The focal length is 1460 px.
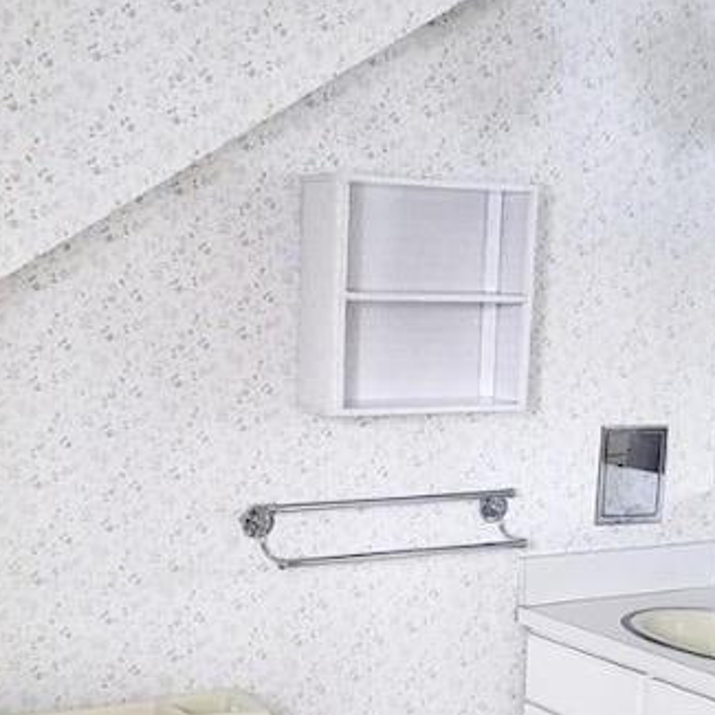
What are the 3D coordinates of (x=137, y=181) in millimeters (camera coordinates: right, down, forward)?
(-364, -290, 2443)

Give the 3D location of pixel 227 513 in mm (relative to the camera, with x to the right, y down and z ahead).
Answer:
(-249, 300, 2784)

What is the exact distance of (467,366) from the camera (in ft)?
9.75

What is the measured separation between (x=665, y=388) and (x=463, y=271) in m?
0.63

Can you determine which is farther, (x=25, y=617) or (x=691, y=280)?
(x=691, y=280)

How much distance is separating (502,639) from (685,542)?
52 cm

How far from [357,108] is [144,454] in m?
0.79

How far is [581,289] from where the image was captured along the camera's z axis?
315 cm

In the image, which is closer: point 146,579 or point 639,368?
point 146,579

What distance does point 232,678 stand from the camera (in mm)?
2808

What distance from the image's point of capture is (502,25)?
301 cm

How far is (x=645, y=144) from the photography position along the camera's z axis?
3207 mm

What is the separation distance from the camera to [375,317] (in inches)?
113

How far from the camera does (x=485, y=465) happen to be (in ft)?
10.1

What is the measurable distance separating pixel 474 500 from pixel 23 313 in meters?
1.04

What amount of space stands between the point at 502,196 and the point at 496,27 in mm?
342

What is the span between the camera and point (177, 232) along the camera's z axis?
106 inches

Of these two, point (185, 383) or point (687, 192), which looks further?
point (687, 192)

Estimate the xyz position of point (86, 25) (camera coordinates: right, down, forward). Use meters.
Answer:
(-0.43, -0.53, 2.38)

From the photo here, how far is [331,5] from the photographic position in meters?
2.56

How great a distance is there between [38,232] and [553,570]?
1390mm
